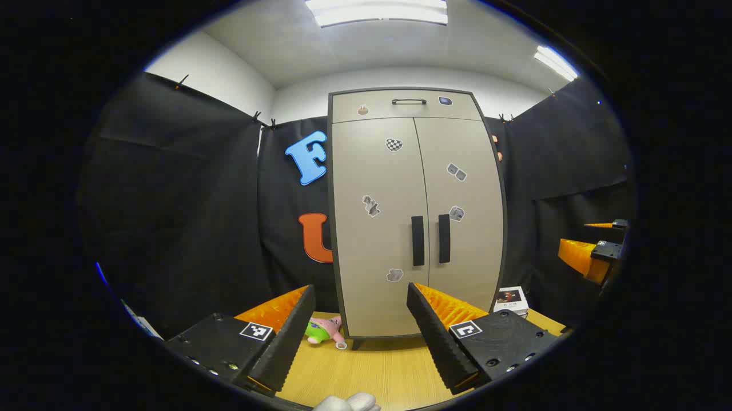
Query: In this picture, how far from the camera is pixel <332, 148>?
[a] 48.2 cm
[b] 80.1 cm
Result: [a]
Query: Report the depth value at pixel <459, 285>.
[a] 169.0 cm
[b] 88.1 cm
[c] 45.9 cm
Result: [c]
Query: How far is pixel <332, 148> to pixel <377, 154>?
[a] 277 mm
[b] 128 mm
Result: [b]
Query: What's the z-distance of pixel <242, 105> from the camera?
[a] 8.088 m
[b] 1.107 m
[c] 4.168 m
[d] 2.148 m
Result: [b]
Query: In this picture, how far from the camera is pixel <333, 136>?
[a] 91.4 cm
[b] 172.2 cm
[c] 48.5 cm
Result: [c]
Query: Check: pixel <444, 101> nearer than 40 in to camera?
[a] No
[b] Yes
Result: [b]
